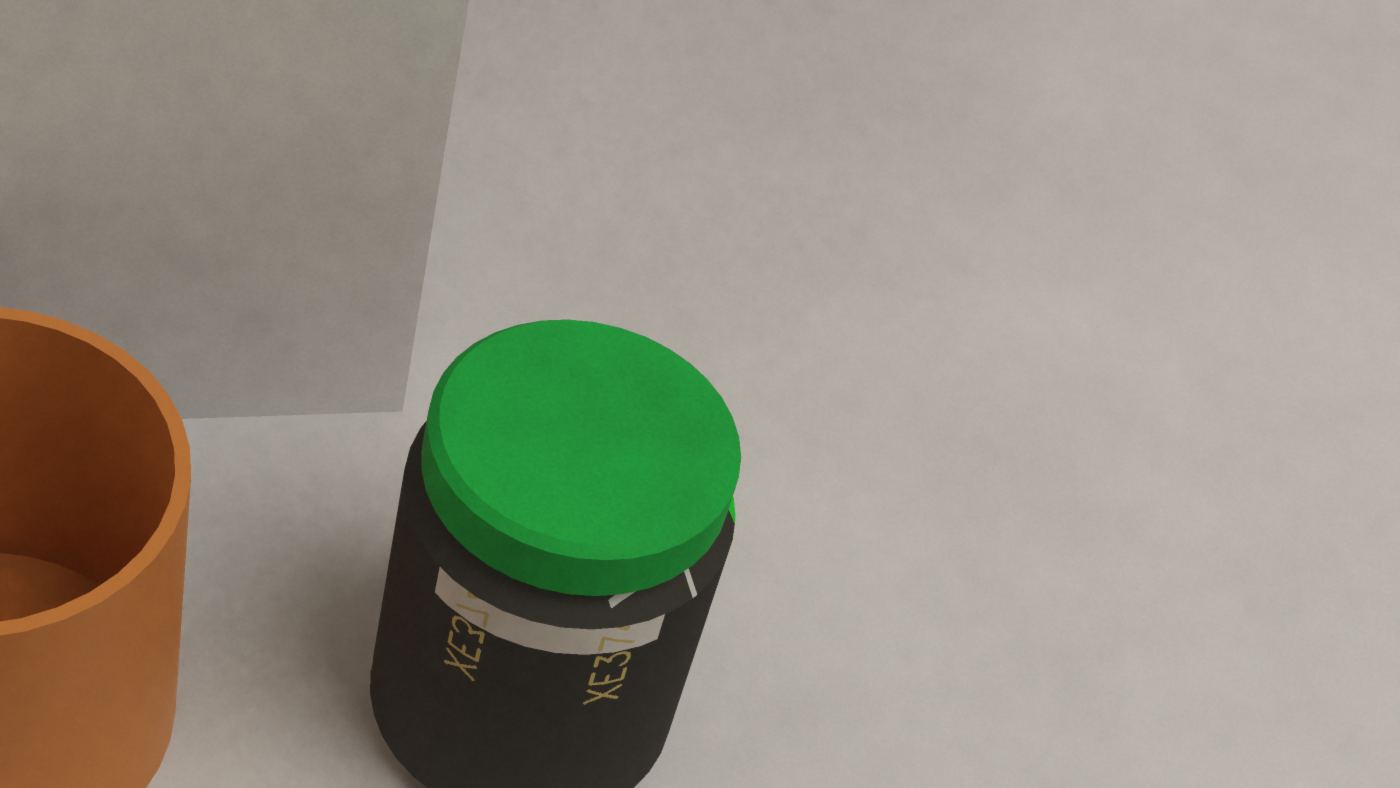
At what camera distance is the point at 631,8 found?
705 mm

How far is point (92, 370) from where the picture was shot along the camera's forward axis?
1.564ft

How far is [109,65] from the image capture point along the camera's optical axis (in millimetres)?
482

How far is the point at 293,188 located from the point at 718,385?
0.136 m

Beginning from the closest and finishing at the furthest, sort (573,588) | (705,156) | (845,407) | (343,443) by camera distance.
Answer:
(573,588)
(343,443)
(845,407)
(705,156)

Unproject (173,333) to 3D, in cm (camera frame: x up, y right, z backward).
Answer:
(1.4, -12.0, -54.4)

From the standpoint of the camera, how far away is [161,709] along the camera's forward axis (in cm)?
48.5

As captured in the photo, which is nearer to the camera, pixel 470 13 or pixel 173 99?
pixel 173 99

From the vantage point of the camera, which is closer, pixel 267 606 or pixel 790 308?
pixel 267 606

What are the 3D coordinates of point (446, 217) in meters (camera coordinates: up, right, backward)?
(0.047, -0.067, -0.630)

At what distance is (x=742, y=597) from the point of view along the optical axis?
1.850ft

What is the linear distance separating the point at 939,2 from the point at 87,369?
1.135 feet

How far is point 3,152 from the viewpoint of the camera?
19.42 inches

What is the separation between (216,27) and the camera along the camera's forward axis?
0.481 m

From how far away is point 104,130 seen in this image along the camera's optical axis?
1.623 feet

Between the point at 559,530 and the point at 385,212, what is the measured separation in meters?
0.117

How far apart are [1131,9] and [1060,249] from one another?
122mm

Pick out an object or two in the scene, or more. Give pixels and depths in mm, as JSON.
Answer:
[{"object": "jar", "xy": [553, 560], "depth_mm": 444}]
